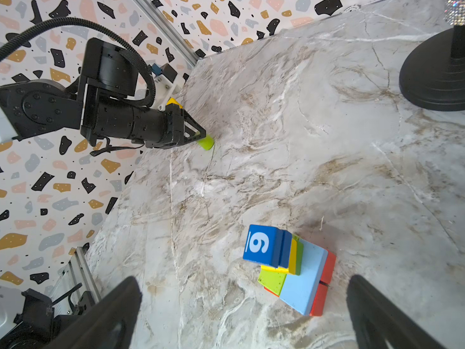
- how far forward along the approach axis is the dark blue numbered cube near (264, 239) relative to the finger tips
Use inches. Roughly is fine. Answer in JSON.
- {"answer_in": 3}
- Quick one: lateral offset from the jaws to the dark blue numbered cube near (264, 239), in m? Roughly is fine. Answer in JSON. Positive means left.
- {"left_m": -0.02}
